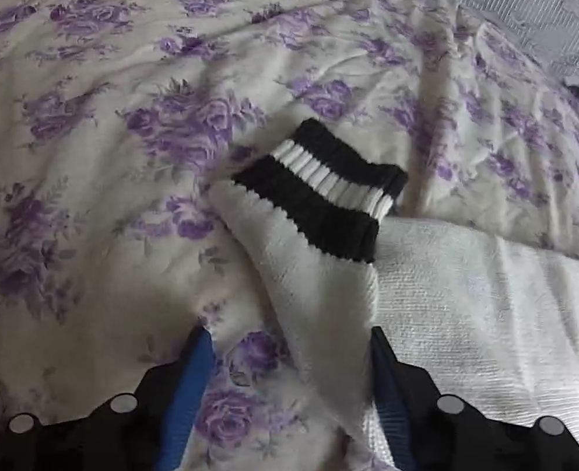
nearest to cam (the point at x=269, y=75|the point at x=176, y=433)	The point at x=176, y=433
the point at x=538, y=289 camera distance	15.9 cm
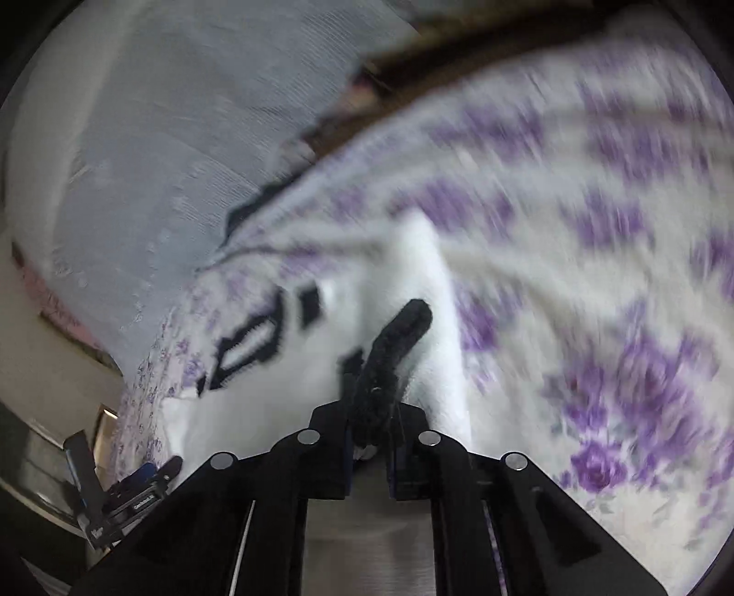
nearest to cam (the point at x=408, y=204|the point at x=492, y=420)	The point at x=492, y=420
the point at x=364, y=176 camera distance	24.5 cm
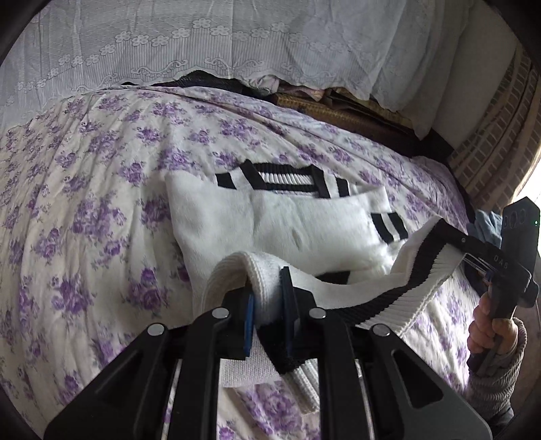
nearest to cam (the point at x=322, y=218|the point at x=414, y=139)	The point at x=322, y=218
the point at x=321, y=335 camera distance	6.8 cm
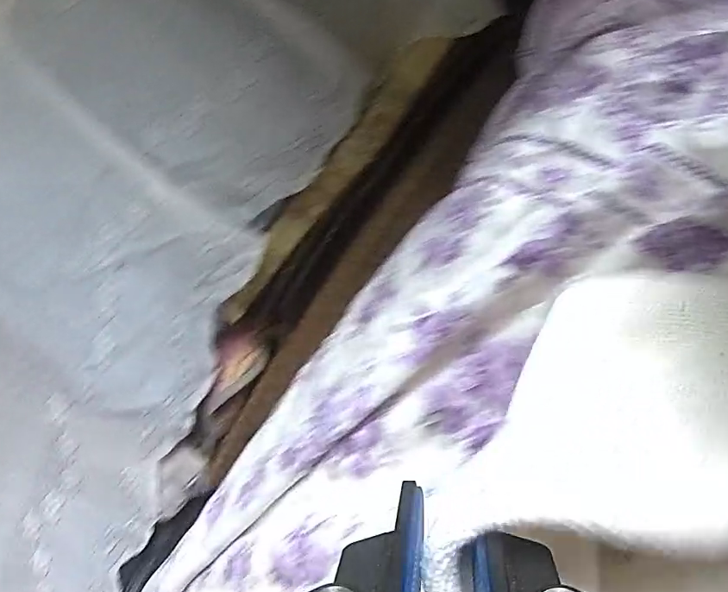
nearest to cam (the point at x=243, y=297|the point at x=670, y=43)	The point at x=670, y=43
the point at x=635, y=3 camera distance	27.5 cm
